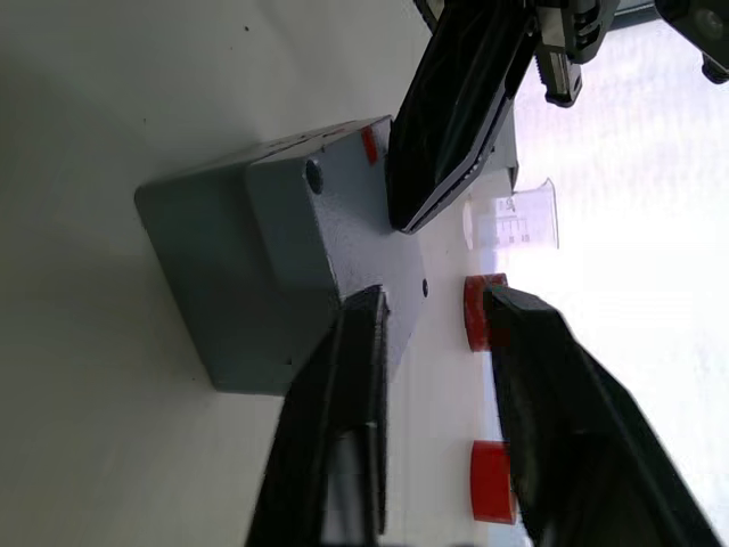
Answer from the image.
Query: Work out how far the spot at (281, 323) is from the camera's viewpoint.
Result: 10.7 centimeters
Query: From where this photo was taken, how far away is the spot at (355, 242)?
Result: 11.2 centimeters
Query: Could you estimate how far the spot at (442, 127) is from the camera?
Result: 12.3 centimeters
